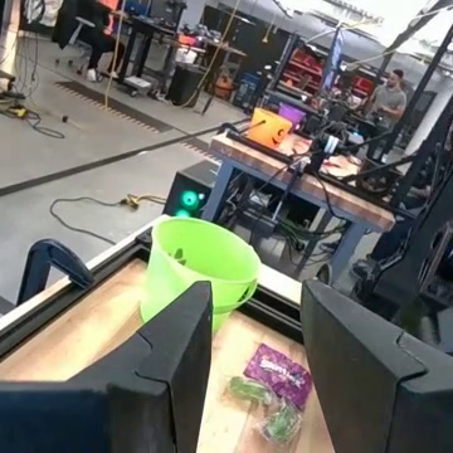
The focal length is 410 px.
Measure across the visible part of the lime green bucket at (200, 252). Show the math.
True size ≈ 13.3 cm
Opposite edges: (148, 266), (257, 284)
Size in the image = √((257 - 148)² + (284 - 266)²) = 110 px
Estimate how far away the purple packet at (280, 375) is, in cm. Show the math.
True size ≈ 8.4 cm
Opposite edges: (251, 357), (308, 392)
Size in the image = √((308 - 251)² + (392 - 357)²) = 67 px
Distance = focal length · true size / size in the image = 410 · 8.4 / 67 = 51.4 cm
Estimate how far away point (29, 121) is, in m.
3.52
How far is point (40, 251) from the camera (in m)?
0.52
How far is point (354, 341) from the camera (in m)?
0.07
